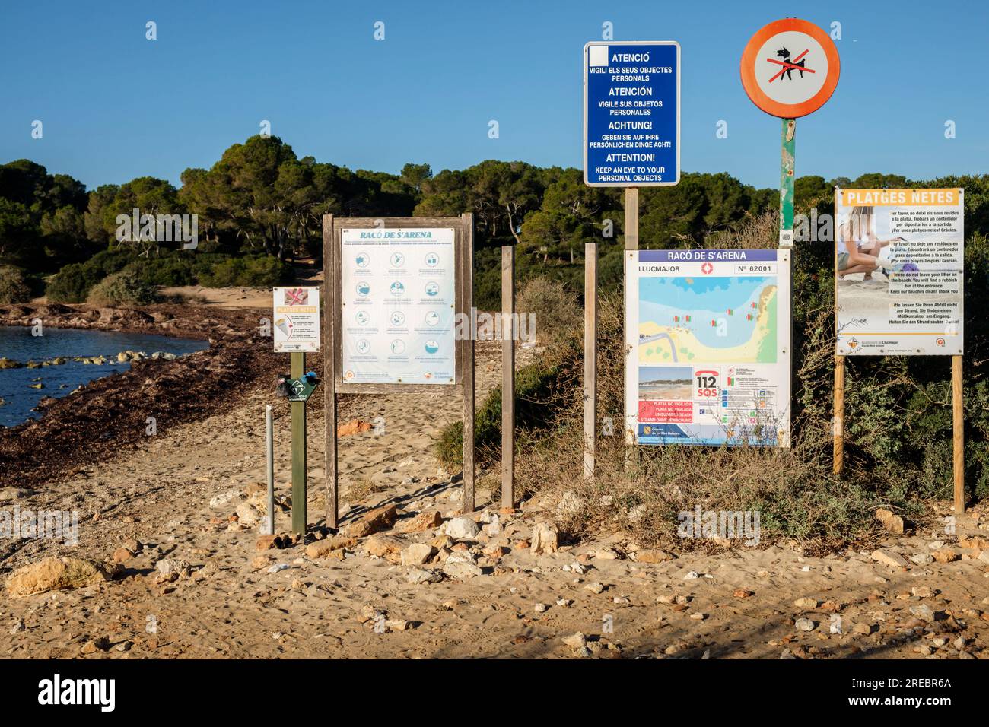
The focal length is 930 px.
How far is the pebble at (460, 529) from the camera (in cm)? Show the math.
Opposite edges: (441, 528), (479, 528)
Real size ≈ 26.7 cm
Apparent size = 479 − 441 = 38 px
Distance from the camera = focal length × real size ÷ apparent size = 930 × 26.7 ÷ 38 = 653.4 cm
